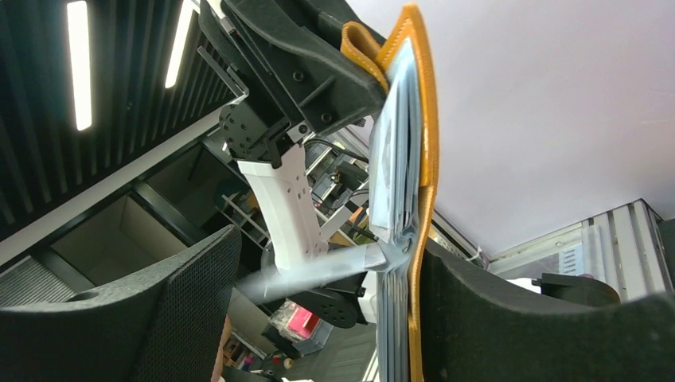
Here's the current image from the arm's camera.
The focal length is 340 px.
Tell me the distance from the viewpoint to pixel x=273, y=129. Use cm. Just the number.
32
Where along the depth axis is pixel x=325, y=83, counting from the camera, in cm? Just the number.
19
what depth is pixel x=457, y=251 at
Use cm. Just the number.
76
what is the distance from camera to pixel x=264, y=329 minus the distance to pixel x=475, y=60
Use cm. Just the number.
337
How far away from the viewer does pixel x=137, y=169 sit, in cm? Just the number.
388
